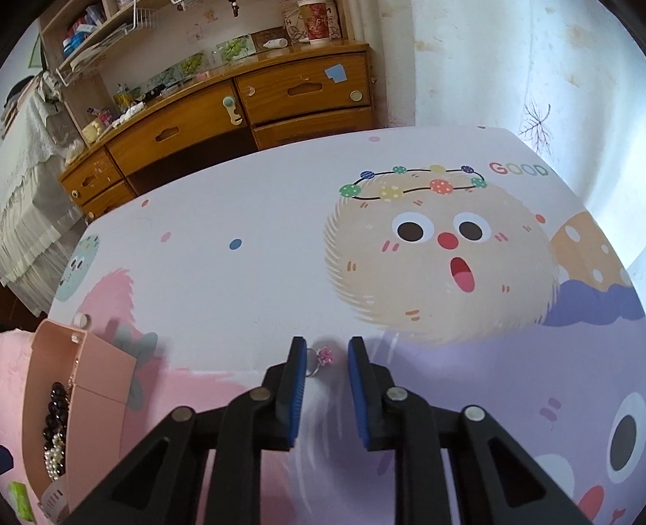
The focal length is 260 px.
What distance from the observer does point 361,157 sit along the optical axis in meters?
0.23

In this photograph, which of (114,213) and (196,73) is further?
(196,73)

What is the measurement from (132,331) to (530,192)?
0.36 m

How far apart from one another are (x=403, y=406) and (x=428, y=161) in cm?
21.8

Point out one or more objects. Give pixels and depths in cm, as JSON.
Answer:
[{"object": "pink stone", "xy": [321, 359], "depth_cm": 12.6}]

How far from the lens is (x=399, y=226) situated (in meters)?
0.17

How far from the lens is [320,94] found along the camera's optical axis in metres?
0.57

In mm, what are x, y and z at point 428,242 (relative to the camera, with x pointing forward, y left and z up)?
(162, -70, 14)

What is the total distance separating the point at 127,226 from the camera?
0.836ft

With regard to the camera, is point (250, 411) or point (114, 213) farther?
point (114, 213)

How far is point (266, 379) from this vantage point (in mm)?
89

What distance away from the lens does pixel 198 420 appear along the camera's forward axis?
64 mm

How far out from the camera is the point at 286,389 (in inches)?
3.17

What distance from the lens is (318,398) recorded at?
0.12 metres

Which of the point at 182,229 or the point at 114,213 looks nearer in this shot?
the point at 182,229

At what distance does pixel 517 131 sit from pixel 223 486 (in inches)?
16.23

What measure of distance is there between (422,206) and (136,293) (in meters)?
0.25

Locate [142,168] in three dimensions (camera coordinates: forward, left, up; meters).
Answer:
(0.675, 0.601, 0.322)
